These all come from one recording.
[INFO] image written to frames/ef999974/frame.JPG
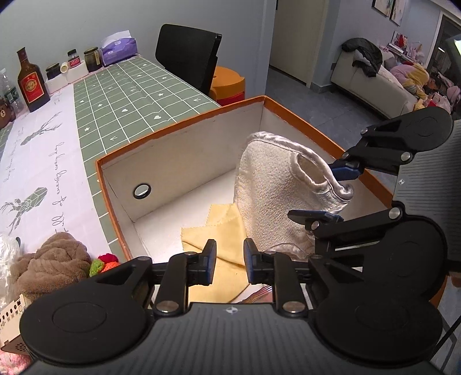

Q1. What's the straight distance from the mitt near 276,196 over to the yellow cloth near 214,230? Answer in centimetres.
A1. 9.8 cm

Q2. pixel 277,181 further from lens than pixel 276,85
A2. no

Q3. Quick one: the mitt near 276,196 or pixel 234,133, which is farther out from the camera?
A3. pixel 234,133

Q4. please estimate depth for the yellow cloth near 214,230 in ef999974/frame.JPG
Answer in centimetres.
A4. 25.6 cm

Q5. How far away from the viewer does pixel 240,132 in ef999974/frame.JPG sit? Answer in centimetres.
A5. 27.0 cm

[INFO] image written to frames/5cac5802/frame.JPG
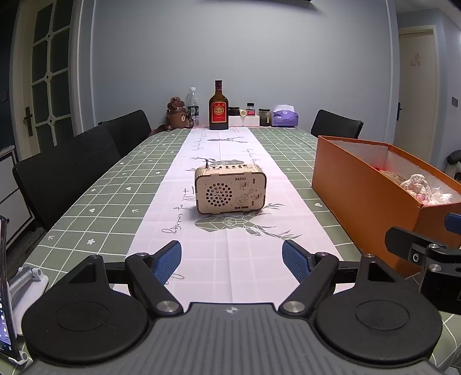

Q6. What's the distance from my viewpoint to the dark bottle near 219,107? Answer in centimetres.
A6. 99.6 cm

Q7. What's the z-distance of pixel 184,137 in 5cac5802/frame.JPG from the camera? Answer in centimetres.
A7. 90.3 cm

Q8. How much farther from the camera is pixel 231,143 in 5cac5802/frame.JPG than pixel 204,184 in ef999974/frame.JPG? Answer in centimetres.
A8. 49.0 cm

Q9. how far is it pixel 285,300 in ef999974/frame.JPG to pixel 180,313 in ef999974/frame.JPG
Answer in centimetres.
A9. 3.4 cm

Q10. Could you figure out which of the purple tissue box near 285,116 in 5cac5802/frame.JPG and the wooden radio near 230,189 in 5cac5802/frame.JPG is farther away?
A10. the purple tissue box

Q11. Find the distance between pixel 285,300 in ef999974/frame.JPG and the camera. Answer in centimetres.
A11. 6.3 cm

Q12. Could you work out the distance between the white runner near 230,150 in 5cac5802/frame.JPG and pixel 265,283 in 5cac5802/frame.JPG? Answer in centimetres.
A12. 54.0 cm

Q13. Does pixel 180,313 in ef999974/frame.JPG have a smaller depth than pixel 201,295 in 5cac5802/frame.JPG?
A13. yes

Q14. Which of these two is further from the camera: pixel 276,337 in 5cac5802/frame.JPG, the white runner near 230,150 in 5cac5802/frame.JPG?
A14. the white runner near 230,150 in 5cac5802/frame.JPG

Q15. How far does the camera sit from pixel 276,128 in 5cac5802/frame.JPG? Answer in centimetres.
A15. 109.8 cm

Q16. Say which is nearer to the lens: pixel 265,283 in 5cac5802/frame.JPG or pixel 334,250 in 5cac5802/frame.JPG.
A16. pixel 265,283 in 5cac5802/frame.JPG

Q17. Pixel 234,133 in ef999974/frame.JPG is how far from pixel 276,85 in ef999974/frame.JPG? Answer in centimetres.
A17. 218.2 cm

